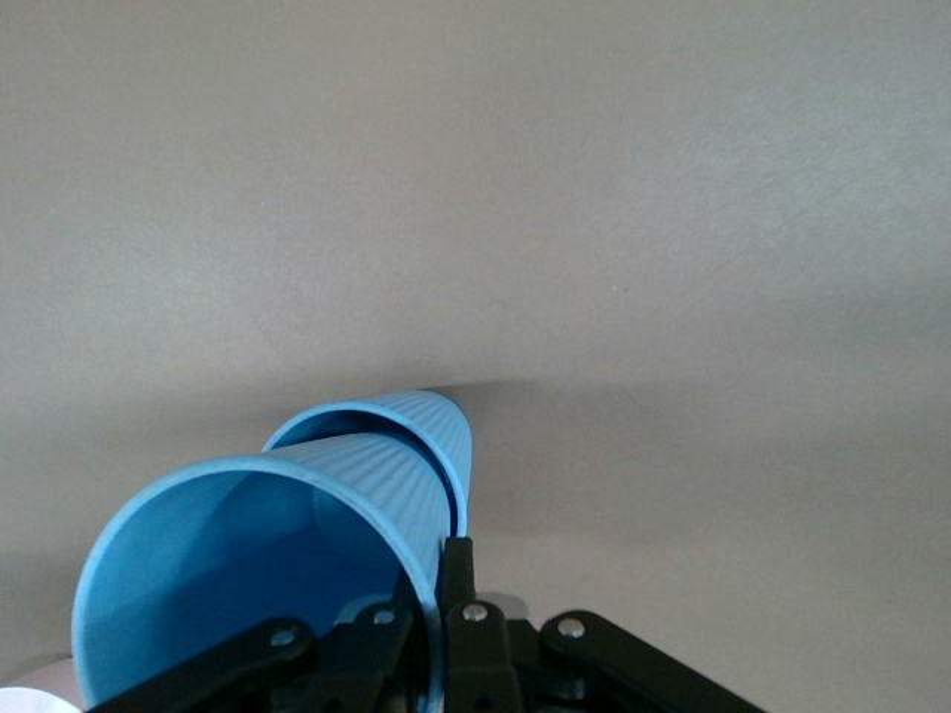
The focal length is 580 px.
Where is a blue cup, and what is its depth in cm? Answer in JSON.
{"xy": [305, 531], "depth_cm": 21.3}
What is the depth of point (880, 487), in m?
0.280
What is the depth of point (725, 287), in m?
0.280
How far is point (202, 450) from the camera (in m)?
0.335
